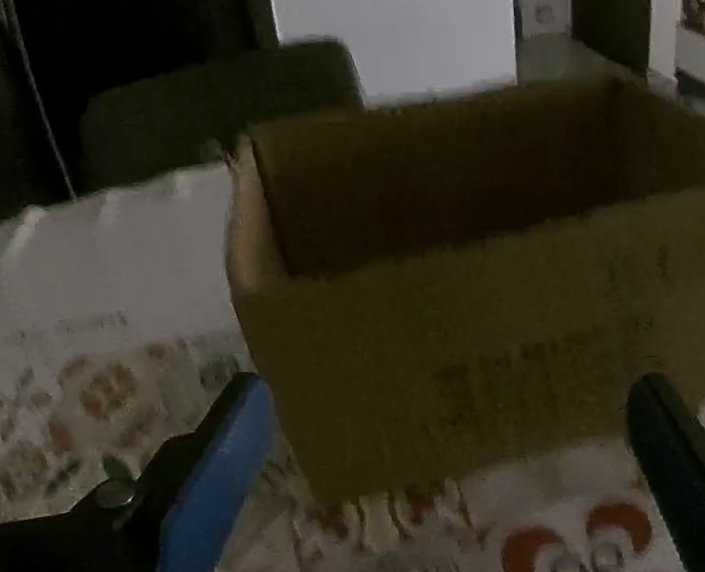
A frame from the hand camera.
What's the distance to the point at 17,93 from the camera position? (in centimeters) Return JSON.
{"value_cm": 134.6}
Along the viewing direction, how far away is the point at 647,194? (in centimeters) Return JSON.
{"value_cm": 30.2}
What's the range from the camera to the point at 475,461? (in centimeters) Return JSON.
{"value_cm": 27.2}
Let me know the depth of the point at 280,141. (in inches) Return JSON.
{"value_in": 12.0}
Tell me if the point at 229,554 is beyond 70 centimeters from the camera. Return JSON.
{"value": false}
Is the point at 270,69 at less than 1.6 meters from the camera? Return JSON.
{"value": true}
